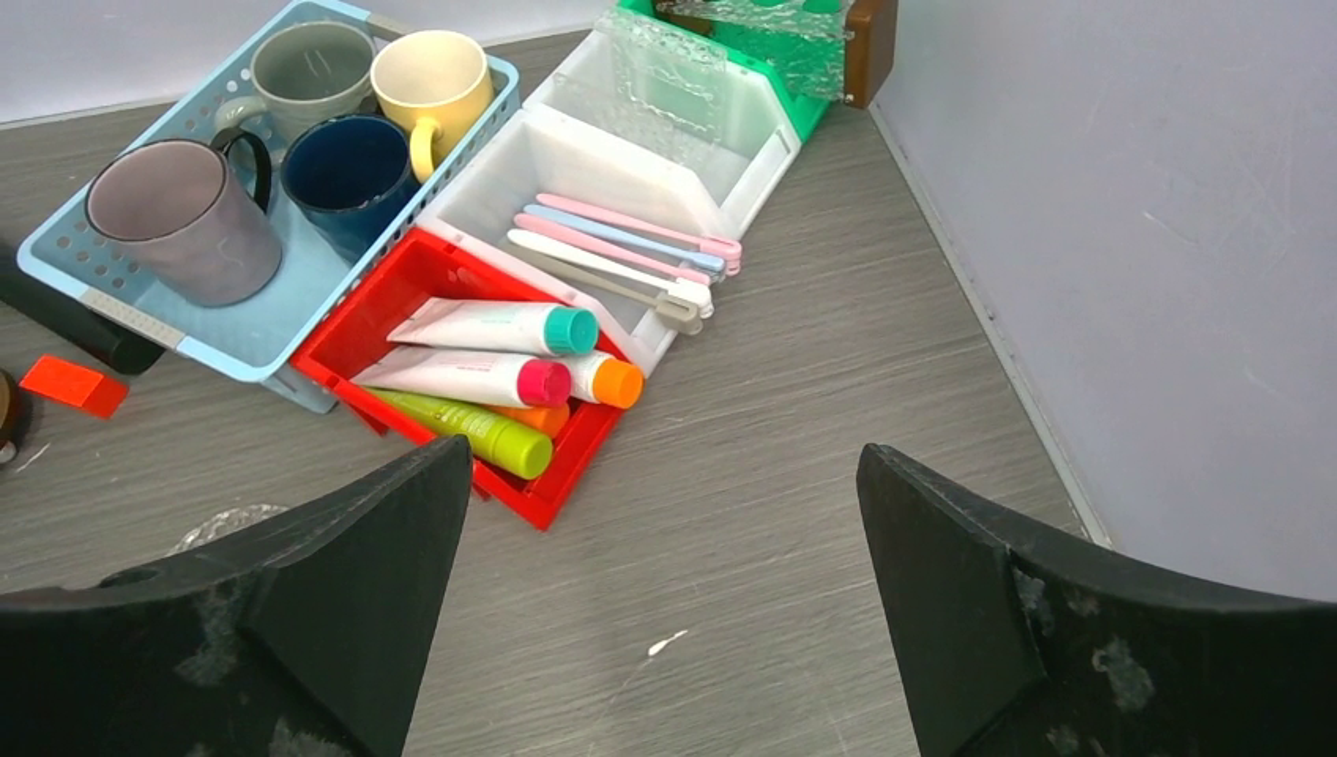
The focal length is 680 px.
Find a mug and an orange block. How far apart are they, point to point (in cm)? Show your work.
Mug: pixel (169, 204), depth ~ 47.6 cm
Orange block: pixel (57, 379), depth ~ 45.8 cm
Offset in the image plane ~ 13.8 cm
Depth offset = 47.6 - 45.8 = 1.8 cm
Total distance = sqrt(offset in the image plane**2 + depth offset**2) = sqrt(13.8**2 + 1.8**2) = 13.9 cm
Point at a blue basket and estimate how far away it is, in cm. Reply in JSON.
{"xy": [243, 338], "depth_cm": 49.6}
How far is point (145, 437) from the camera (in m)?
0.47
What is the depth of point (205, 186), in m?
0.48
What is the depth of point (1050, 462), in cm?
46.5
